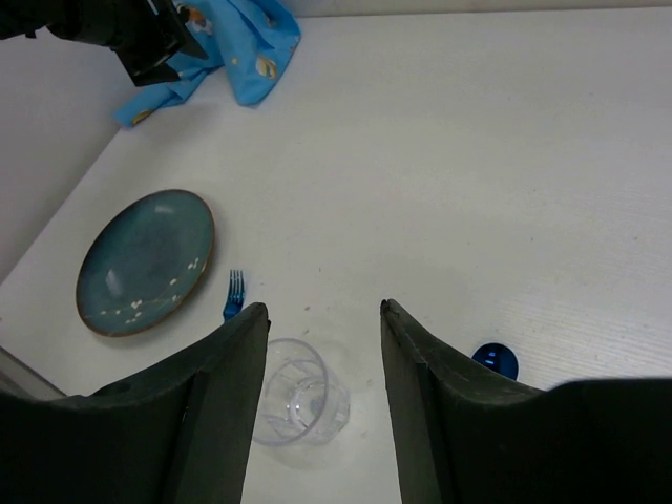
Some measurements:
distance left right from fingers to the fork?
Looks like 4.5 inches to the left.
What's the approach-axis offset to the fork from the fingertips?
8.4 inches ahead.
